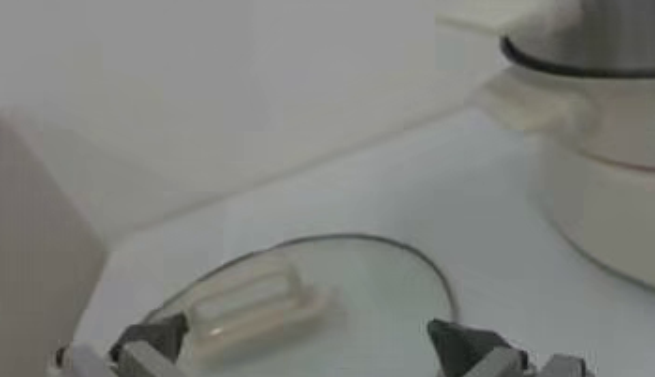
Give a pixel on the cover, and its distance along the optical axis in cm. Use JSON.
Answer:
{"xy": [265, 299], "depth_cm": 43.0}

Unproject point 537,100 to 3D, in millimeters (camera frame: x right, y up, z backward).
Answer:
(116, 49, -350)

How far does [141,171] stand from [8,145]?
154 mm

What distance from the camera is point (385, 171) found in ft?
2.131

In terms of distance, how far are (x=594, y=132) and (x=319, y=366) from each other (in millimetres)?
224

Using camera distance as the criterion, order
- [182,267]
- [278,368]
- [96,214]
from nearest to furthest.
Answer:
[278,368], [182,267], [96,214]

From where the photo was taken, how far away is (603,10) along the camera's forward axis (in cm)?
29.6

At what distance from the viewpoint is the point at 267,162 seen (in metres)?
0.727

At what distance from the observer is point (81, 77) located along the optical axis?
26.26 inches

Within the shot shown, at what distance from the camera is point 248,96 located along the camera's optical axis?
69.5cm

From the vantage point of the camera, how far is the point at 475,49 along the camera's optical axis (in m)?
0.706

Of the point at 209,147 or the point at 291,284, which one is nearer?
the point at 291,284

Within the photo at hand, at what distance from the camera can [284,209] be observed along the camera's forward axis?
0.652 meters

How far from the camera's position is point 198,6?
2.138 ft

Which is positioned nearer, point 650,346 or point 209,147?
point 650,346

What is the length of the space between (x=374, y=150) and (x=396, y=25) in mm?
141

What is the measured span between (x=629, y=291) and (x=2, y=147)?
643mm

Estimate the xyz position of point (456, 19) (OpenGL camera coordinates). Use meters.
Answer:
(0.071, 0.094, -0.346)
